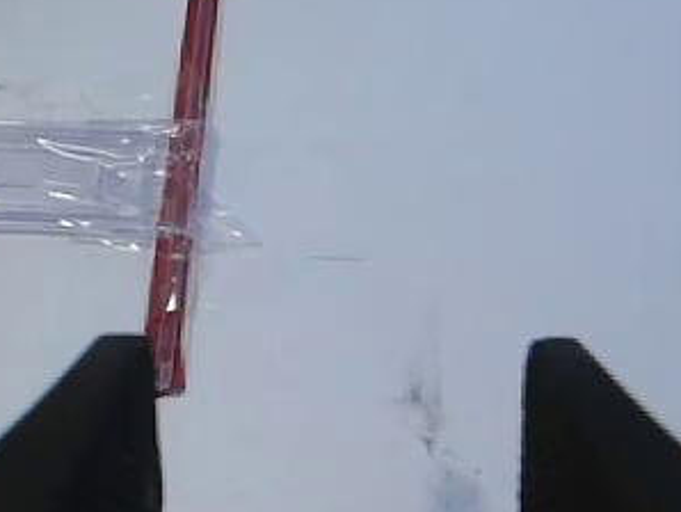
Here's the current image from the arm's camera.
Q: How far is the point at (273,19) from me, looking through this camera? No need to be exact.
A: about 37 cm
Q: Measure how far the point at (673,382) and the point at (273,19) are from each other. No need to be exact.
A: about 17 cm
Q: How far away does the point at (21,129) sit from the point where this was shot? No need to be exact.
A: about 34 cm
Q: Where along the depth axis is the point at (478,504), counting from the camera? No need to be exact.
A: about 9 cm
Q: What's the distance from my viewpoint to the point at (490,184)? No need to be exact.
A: about 34 cm
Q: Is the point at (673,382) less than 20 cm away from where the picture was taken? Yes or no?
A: no
